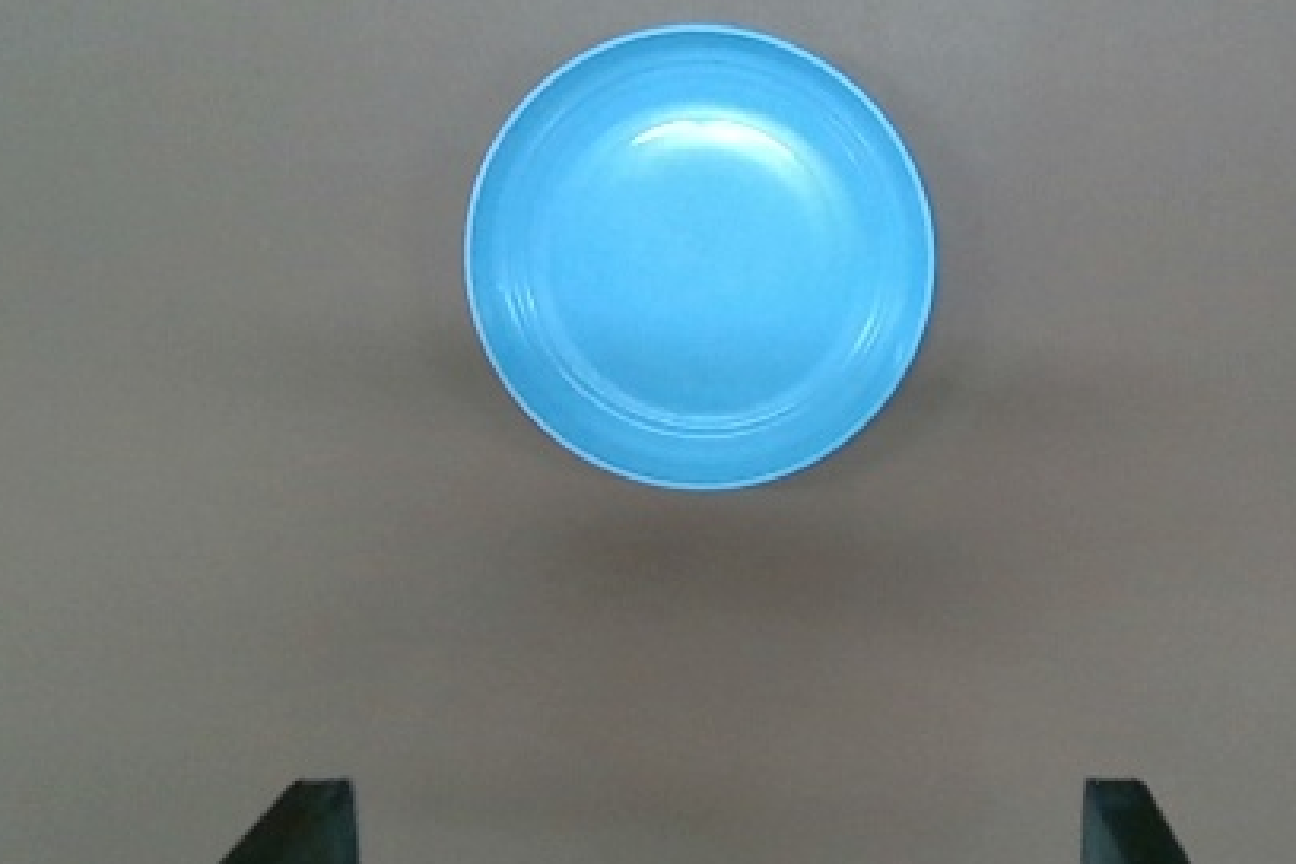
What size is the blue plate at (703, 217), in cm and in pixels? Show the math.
Physical span: about 19.6 cm
Opposite edges: (468, 257), (932, 257)
Span in the image = 932 - 468 = 464 px
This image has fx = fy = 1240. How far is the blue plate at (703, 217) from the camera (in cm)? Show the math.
Distance from the camera = focal length * physical span / span in the image = 1240 * 19.6 / 464 = 52.4 cm
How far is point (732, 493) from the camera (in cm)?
56.2
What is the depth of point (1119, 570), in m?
0.573
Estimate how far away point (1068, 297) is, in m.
0.549
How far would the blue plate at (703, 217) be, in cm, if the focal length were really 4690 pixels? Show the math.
Distance from the camera = focal length * physical span / span in the image = 4690 * 19.6 / 464 = 198.1 cm
